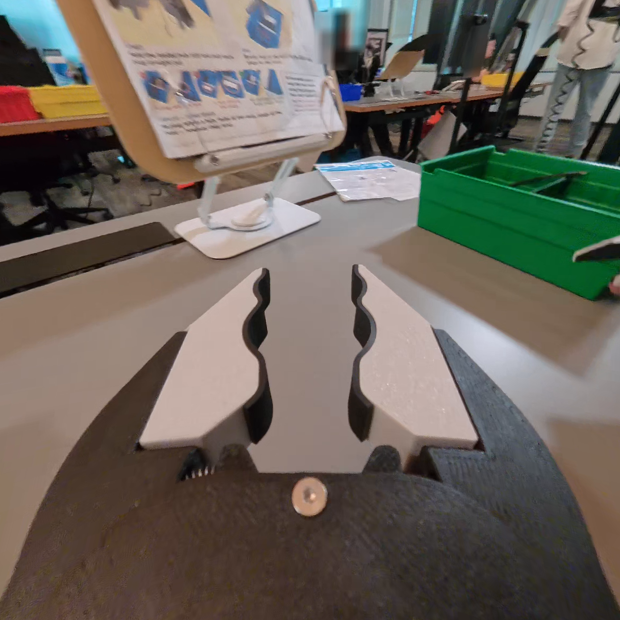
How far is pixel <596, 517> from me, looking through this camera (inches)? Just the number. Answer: 7.4
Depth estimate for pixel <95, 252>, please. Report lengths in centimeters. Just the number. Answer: 45.8
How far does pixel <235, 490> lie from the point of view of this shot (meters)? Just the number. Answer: 0.053
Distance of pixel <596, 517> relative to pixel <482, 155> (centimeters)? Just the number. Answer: 55.1
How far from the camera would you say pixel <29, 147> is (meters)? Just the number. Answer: 1.283
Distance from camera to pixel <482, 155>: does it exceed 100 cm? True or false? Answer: False.
